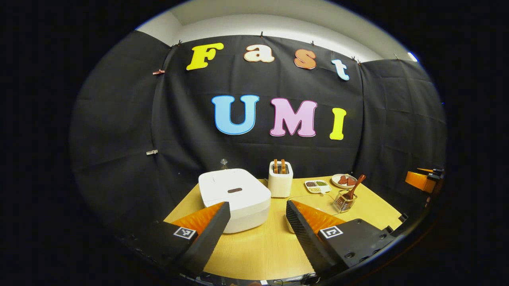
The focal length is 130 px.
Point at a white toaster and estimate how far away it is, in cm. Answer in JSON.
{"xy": [280, 180], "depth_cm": 58.9}
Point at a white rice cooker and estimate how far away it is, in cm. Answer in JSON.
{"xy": [235, 199], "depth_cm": 35.6}
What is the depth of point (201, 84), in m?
0.769
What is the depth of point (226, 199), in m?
0.351
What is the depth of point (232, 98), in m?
0.808
